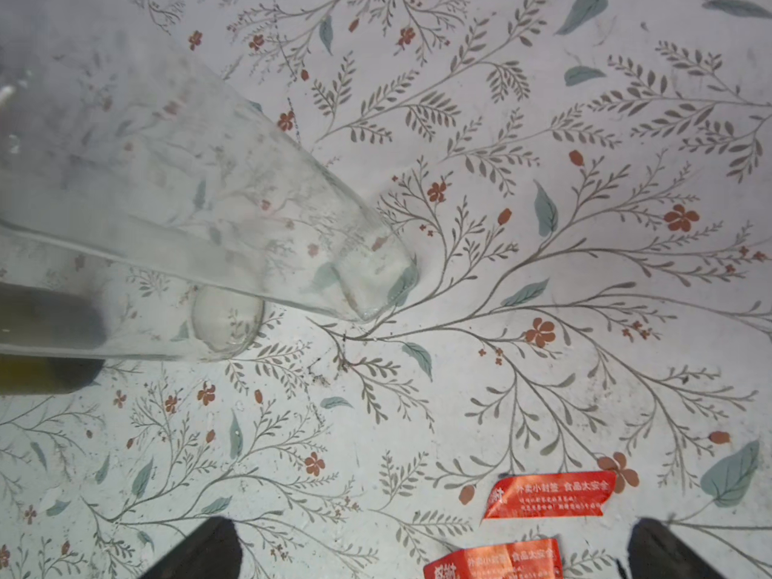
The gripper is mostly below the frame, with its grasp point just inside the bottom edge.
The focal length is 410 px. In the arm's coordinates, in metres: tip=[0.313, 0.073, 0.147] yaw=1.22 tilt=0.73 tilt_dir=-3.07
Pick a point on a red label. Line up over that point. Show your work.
Red label: at (517, 564)
Spot straight below the gripper: (521, 459)
Error right in the picture: about -0.003 m
Error up in the picture: about -0.051 m
Picture right, in the arm's axes = (cos(yaw), sin(yaw)) = (cos(1.22), sin(1.22)) = (0.344, 0.939)
Picture up, in the arm's axes = (-sin(yaw), cos(yaw)) = (-0.939, 0.344)
Move = error right * picture right + error up * picture up = -0.003 * (0.344, 0.939) + (-0.051) * (-0.939, 0.344) = (0.047, -0.020) m
New position = tip + move = (0.313, 0.073) + (0.047, -0.020) = (0.360, 0.053) m
Distance to move = sqrt(0.047^2 + (-0.020)^2) = 0.051 m
Lined up already (within 0.02 m)? 0.051 >= 0.02, so no
